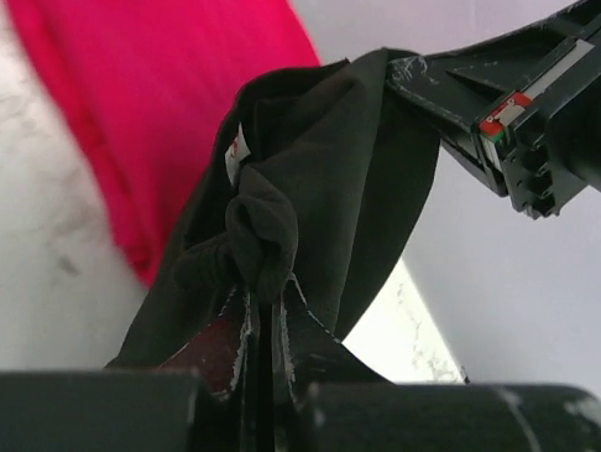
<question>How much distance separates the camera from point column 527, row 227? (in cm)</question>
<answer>45.2 centimeters</answer>
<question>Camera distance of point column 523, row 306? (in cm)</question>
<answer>48.7 centimeters</answer>
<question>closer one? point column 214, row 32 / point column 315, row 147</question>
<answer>point column 315, row 147</answer>
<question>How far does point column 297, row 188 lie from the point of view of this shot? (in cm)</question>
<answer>16.6 centimeters</answer>
